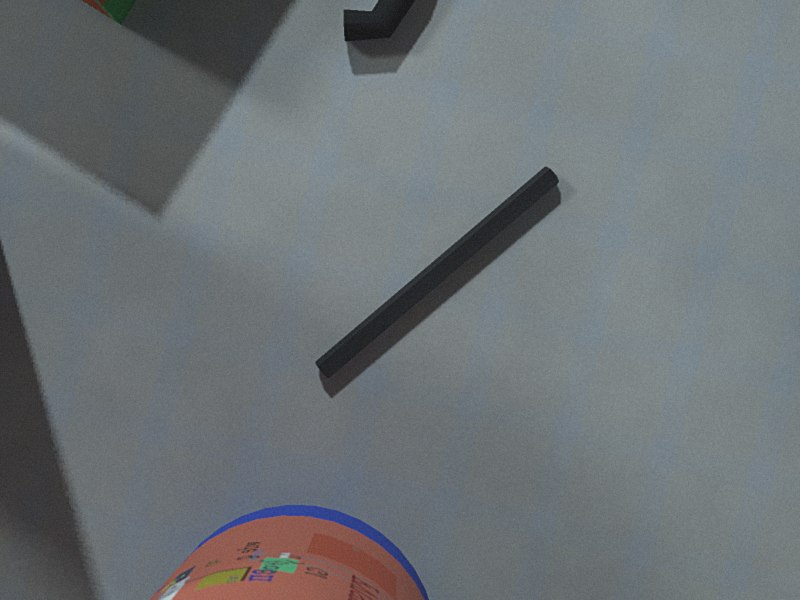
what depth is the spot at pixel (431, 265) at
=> The depth is 25.9 centimetres.
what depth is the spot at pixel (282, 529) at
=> The depth is 23.0 centimetres.
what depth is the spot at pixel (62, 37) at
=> The depth is 26.2 centimetres.
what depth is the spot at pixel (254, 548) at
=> The depth is 21.2 centimetres.
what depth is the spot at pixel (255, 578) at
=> The depth is 18.6 centimetres.
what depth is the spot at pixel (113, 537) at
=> The depth is 26.1 centimetres.
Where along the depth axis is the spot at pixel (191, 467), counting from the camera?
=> I'd estimate 26.1 centimetres.
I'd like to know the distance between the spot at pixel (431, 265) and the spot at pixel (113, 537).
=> About 9.2 centimetres apart.
